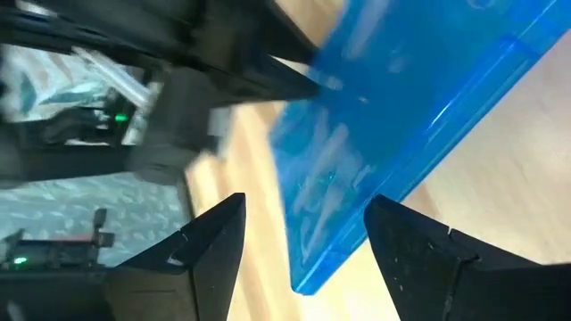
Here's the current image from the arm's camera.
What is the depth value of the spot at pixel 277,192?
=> Maybe 264 mm.
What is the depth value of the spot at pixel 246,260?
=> Maybe 305 mm.
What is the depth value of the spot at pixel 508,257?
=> Maybe 61 mm.
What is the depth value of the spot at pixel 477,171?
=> Maybe 143 mm.
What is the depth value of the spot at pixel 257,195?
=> Maybe 287 mm.
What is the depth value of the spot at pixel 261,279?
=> Maybe 285 mm.
